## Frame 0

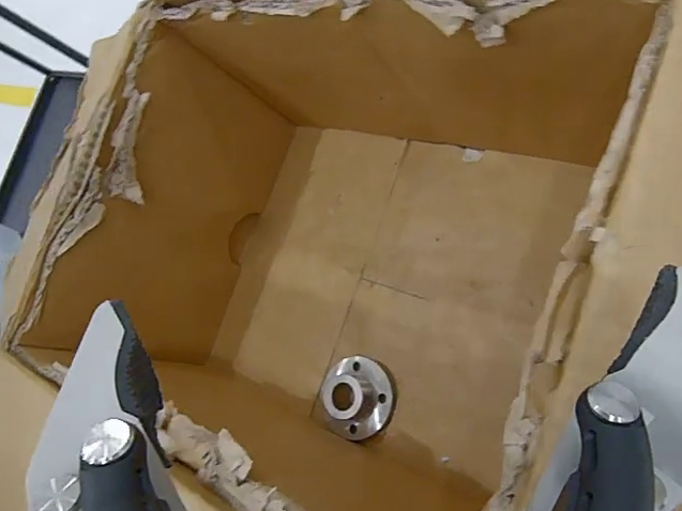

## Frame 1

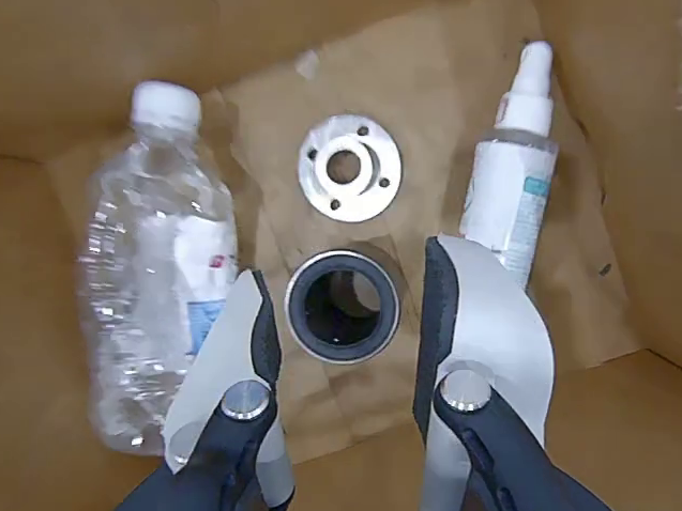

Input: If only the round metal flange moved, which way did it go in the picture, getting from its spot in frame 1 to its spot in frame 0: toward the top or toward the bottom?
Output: toward the bottom
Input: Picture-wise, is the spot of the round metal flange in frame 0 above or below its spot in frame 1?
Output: below
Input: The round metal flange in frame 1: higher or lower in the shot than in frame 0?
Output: higher
